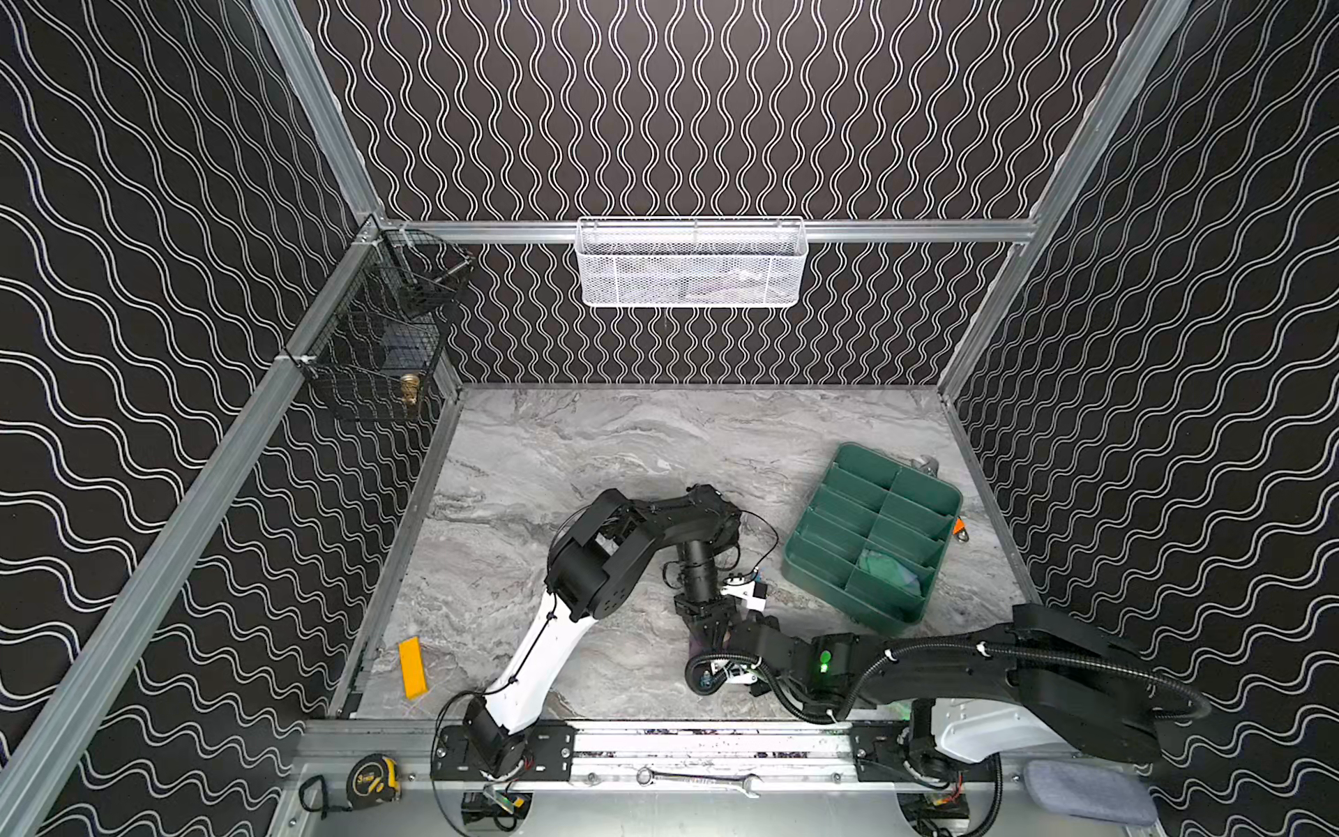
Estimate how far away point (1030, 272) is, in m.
0.991
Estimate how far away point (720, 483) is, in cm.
106.1
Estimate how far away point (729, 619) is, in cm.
80.1
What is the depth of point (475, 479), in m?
1.074
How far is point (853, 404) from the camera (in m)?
1.199
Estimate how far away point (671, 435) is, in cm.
114.5
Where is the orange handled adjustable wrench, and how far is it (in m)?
(960, 531), 0.979 m
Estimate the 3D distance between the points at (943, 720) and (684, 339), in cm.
84.3
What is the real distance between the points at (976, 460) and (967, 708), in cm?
70.5
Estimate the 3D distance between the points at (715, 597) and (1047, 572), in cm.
61.6
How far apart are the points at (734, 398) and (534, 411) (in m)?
0.461
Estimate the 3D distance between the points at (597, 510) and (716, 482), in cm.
47.7
